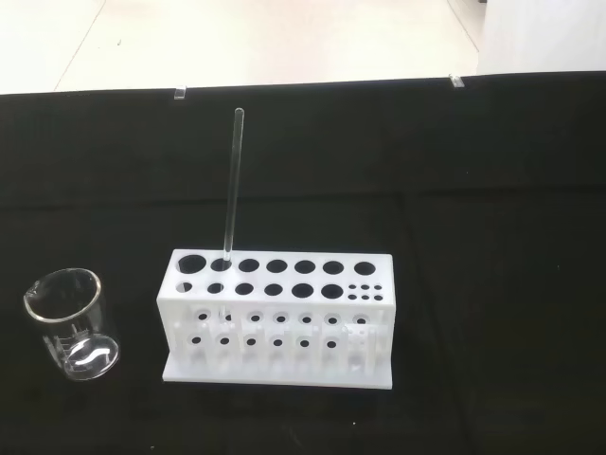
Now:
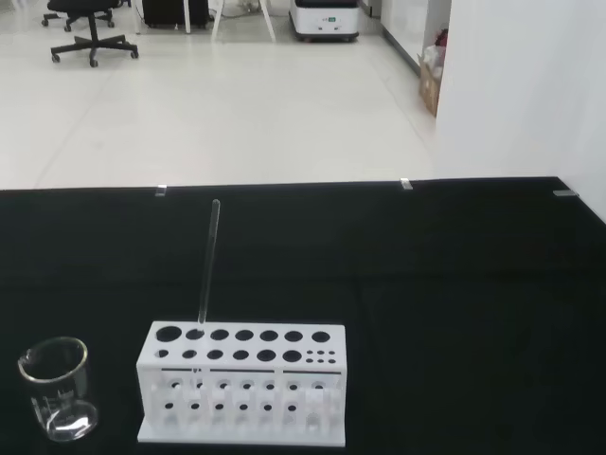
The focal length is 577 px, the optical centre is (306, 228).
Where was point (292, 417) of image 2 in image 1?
[331, 355]
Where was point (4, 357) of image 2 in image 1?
[16, 285]
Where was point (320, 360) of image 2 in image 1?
[365, 297]
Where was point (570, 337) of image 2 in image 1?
out of view
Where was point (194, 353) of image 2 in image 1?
[221, 286]
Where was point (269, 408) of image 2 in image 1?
[306, 344]
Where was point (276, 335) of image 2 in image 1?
[313, 266]
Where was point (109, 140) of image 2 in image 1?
[127, 37]
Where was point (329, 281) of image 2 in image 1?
[370, 197]
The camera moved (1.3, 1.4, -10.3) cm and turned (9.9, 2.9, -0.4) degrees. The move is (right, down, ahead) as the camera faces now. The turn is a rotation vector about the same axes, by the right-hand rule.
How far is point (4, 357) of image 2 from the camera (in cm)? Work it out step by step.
Same point in image 1: (16, 285)
Lens distortion: small
Corrected for the turn = (16, 285) rotated by (-9.9, -2.9, 0.4) degrees = (-33, 389)
Shift in x = -33 - 4 = -37 px
Pixels from centre = -33 - 306 = -339 px
Depth = (focal length × move right - pixels from centre × move ahead) / shift = (577 × 1.3 - (-339) × (-10.3)) / (-37) = (750.1 - 3491.7) / (-37) = -2741.6 / (-37) = 74.1 cm
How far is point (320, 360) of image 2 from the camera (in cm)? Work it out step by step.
Same point in image 1: (365, 297)
Lens distortion: small
Corrected for the turn = (365, 297) rotated by (-9.9, -2.9, 0.4) degrees = (336, 401)
Shift in y = 401 - 360 = 41 px
Pixels from centre = 401 - 228 = 173 px
Depth = (focal length × move down - pixels from centre × move ahead) / shift = (577 × 1.4 - 173 × (-10.3)) / 41 = (807.8 - (-1781.9)) / 41 = 2589.7 / 41 = 63.2 cm
